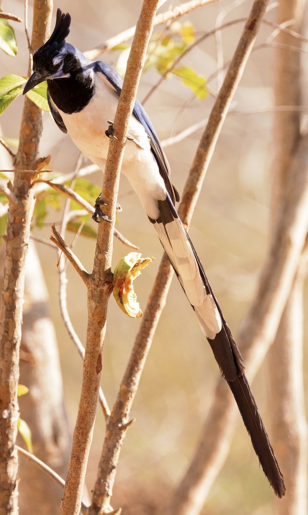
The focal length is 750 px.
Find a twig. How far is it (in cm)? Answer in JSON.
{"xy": [62, 270], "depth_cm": 101.1}
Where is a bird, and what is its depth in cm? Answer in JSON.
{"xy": [156, 196], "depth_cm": 103.6}
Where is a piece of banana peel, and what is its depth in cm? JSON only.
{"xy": [126, 283], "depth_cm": 78.3}
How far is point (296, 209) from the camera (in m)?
1.25
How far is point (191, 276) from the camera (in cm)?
94.8
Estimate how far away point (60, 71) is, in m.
0.95
